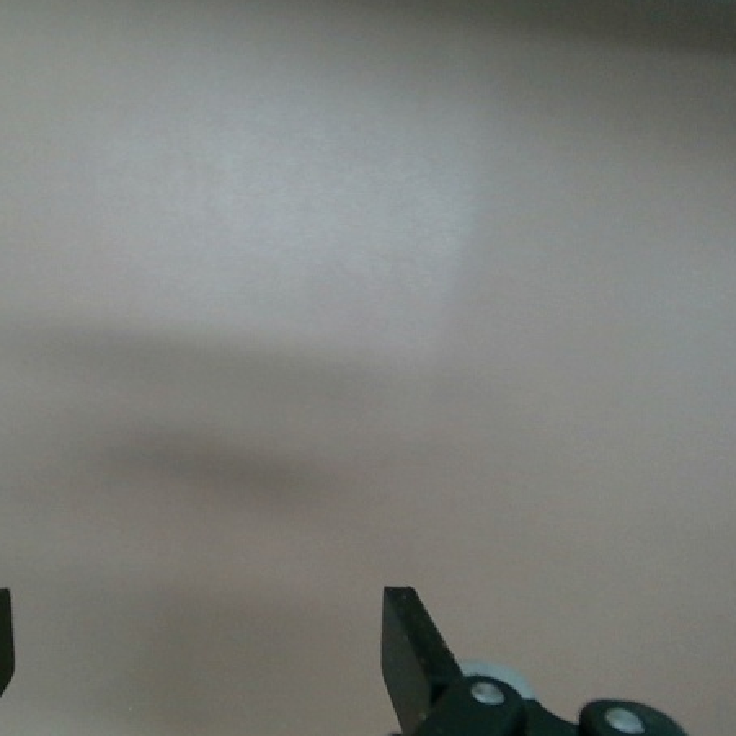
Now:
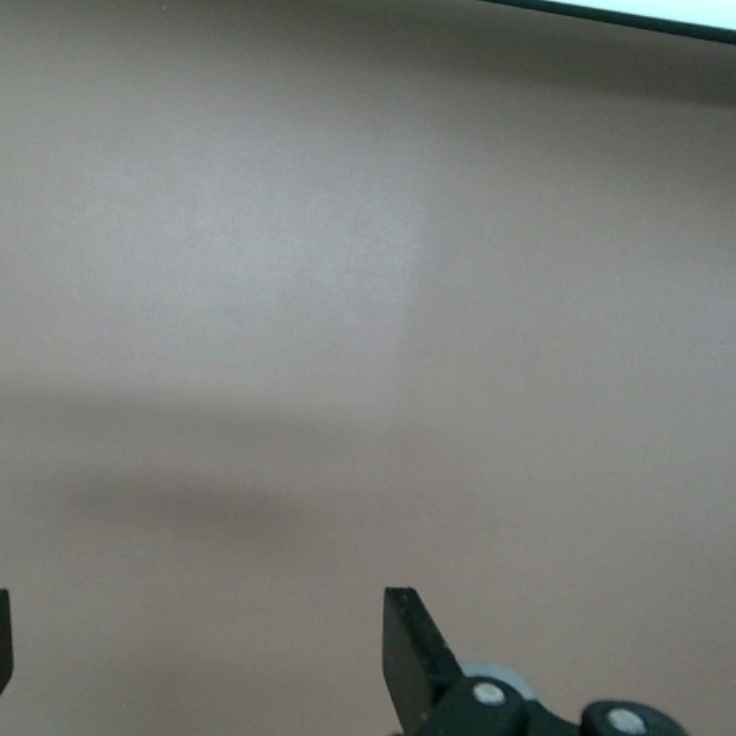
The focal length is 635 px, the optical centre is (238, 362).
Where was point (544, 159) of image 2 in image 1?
[618, 131]
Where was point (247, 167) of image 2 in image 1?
[274, 138]
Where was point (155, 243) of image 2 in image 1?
[172, 223]
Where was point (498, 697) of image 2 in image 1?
on the gripper
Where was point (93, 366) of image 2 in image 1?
[103, 355]
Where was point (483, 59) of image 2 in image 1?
[553, 13]
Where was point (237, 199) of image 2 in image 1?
[263, 175]
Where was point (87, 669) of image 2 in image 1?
[94, 668]
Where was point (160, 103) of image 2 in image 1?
[179, 65]
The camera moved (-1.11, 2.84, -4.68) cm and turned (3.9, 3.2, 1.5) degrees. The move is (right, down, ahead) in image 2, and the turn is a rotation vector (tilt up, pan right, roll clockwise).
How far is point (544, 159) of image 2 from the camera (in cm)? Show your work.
In image 1: (618, 131)
Lens distortion: small
With the camera's turn undone = (618, 131) rotated by (-3.9, -3.2, -1.5) degrees = (558, 176)
Parallax in y = 176 - 159 = 17 px
Pixels from centre = 176 - 362 = -186 px
Depth = (focal length * move down - pixels from centre * move ahead) / parallax = (635 * 2.84 - (-186) * (-4.68)) / 17 = (1803.4 - 870.48) / 17 = 932.92 / 17 = 54.9 cm
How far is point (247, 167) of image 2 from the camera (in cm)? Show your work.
In image 1: (274, 138)
Lens distortion: small
With the camera's turn undone = (274, 138) rotated by (-3.9, -3.2, -1.5) degrees = (233, 185)
Parallax in y = 185 - 167 = 18 px
Pixels from centre = 185 - 362 = -177 px
Depth = (focal length * move down - pixels from centre * move ahead) / parallax = (635 * 2.84 - (-177) * (-4.68)) / 18 = (1803.4 - 828.36) / 18 = 975.04 / 18 = 54.2 cm
